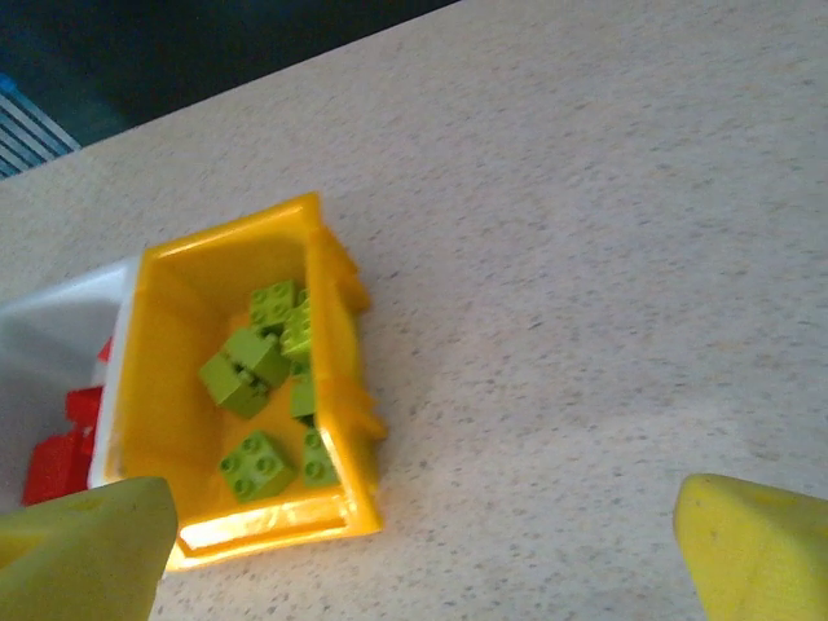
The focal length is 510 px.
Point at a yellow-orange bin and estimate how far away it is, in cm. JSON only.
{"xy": [170, 337], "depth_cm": 30.0}
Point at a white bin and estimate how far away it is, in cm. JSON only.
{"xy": [52, 337], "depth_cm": 35.5}
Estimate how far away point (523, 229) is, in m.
0.33
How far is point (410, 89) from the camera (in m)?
0.43
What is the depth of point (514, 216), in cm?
33.6
